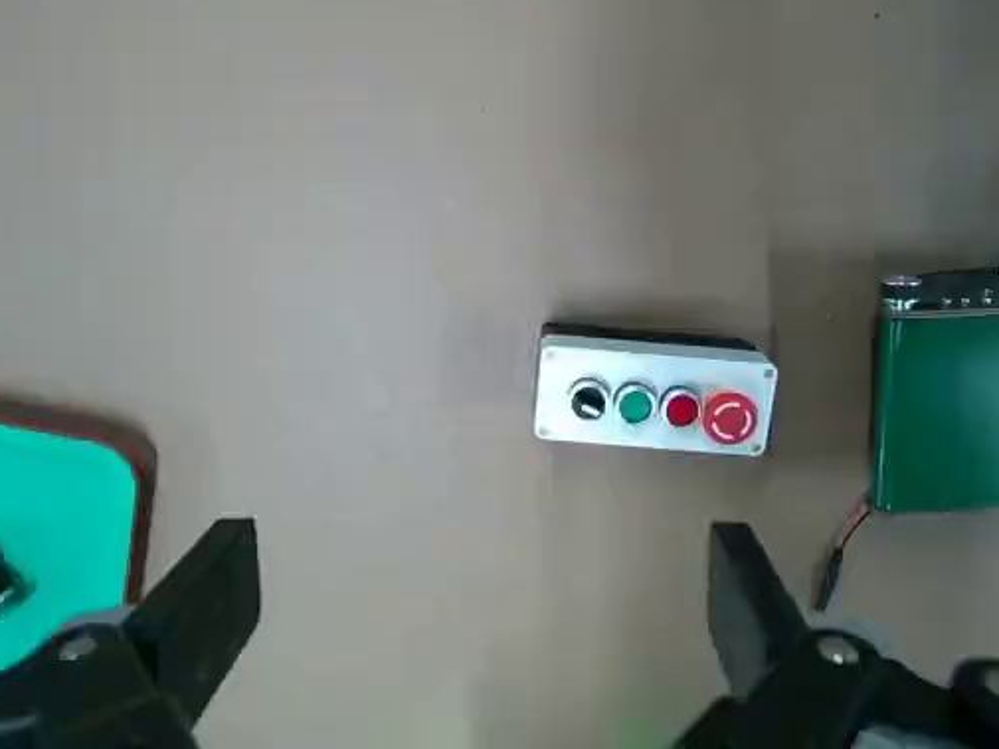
> How far forward must the end effector still travel before its fingertips draw level with the red button @ (730,417)?
a: 20.4 cm
b: 37.4 cm
c: 68.6 cm
b
> Check whether the green button @ (634,404) sits less than 20 cm away from the jaw tips.
a: Yes
b: No
b
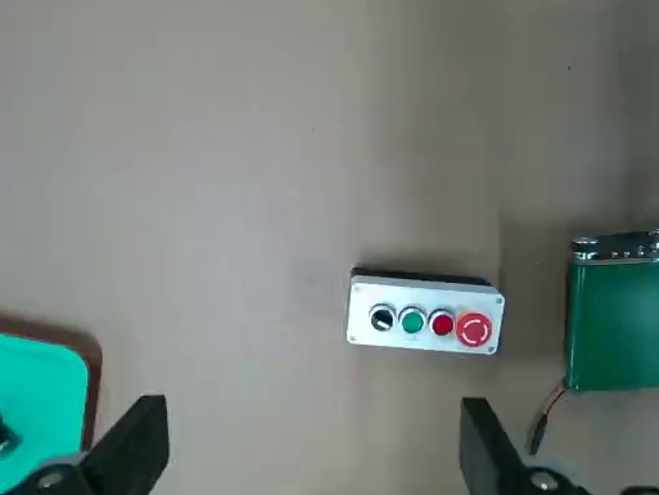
> How far forward must the end effector still travel before its fingertips draw level with the green button @ (411,320)?
a: 38.2 cm
b: 19.1 cm
a
> Check whether the red button @ (474,327) sits less than 82 cm away from the jaw tips.
a: Yes
b: No
a
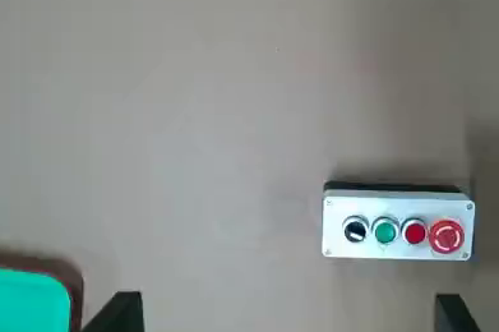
> How far forward must the end effector still travel before its fingertips draw level with the red button @ (446,233)?
a: 17.6 cm
b: 37.6 cm
b
> Check whether the green button @ (386,230) sits less than 50 cm away from the jaw tips.
a: Yes
b: No
a
